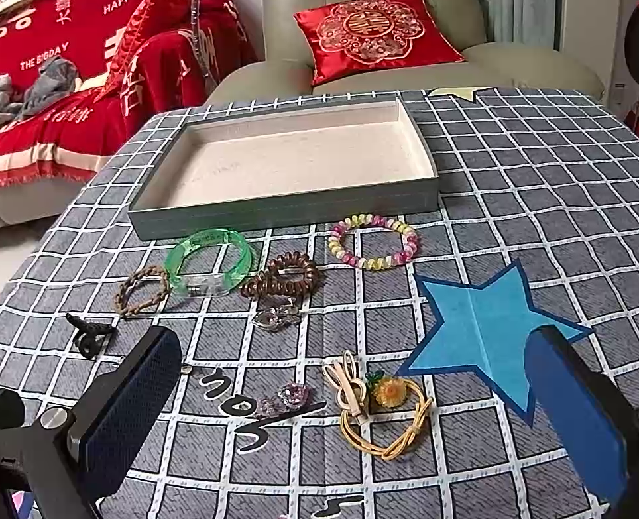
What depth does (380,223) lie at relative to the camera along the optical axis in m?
0.344

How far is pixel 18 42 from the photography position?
131.6 cm

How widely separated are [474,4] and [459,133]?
107.8cm

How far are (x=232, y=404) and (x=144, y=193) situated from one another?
9.70 inches

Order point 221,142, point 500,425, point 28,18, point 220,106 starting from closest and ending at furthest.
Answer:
point 500,425
point 221,142
point 220,106
point 28,18

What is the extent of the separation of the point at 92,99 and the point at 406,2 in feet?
3.478

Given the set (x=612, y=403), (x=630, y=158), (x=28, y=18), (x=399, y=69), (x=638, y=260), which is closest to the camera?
(x=612, y=403)

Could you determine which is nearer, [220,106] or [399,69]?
[220,106]

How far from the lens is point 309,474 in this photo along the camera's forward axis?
0.653 feet

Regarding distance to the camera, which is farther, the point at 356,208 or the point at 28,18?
the point at 28,18

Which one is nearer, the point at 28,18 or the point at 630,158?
the point at 630,158

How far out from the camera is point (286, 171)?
430mm

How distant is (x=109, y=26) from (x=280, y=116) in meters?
1.426

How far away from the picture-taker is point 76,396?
0.810 ft

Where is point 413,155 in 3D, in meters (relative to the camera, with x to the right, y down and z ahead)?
(0.102, -0.113, 0.427)

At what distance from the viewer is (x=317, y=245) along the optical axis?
13.34 inches

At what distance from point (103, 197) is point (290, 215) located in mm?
265

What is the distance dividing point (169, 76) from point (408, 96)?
70.1 cm

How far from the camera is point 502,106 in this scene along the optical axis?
0.515 m

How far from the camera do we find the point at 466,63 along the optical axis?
91.9cm

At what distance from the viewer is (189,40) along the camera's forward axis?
98.2 centimetres

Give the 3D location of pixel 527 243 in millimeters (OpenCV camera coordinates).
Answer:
(169, -10, 302)

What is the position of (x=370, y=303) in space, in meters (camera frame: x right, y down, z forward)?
(0.036, 0.031, 0.284)
